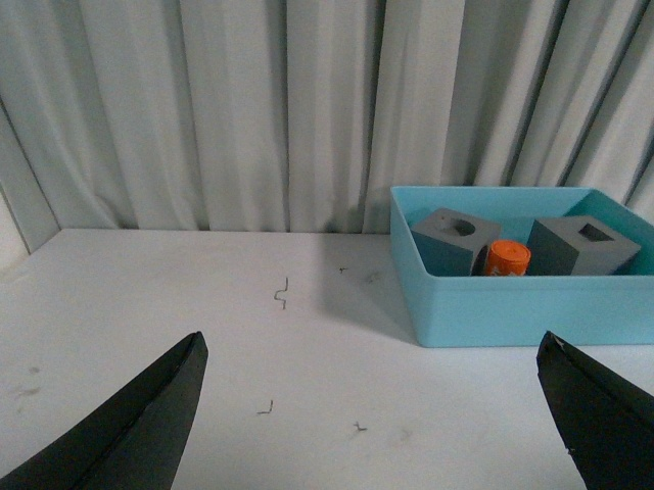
How far to the side of the end effector does the blue box located at (436, 300) lie? Write numbers in words.
Right by ten centimetres

How big is the sideways gap from the hand to the gray cube located at (453, 239), and which way? Write numbers in words.
Right by fifteen centimetres

The blue box located at (436, 300): still ahead of the fingertips after they advance 16 centimetres in the direction they face? Return a boolean.
True

